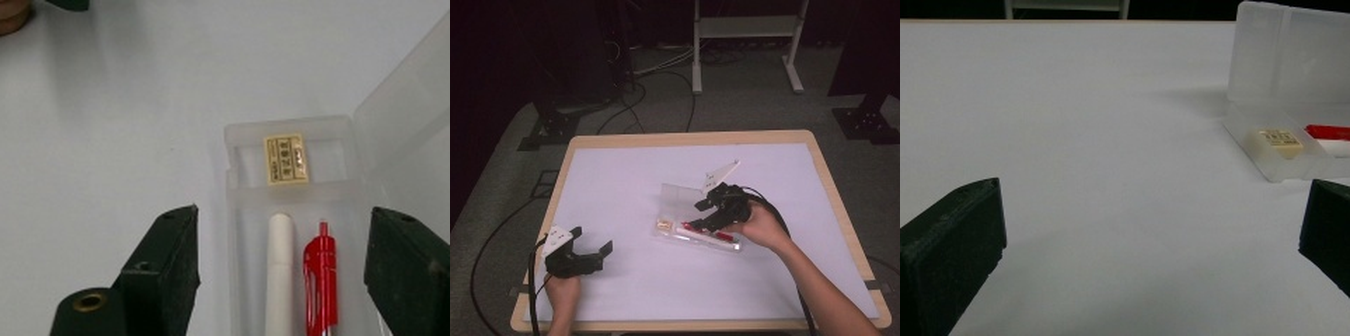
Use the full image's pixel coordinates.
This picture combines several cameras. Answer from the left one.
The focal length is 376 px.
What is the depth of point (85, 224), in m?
0.212
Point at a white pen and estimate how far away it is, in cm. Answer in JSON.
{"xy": [278, 293], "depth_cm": 18.2}
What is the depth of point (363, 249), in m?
0.196
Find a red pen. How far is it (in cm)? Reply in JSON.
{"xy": [321, 293], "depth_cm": 17.6}
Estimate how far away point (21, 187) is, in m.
0.227
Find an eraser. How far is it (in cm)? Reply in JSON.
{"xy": [287, 159], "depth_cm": 20.8}
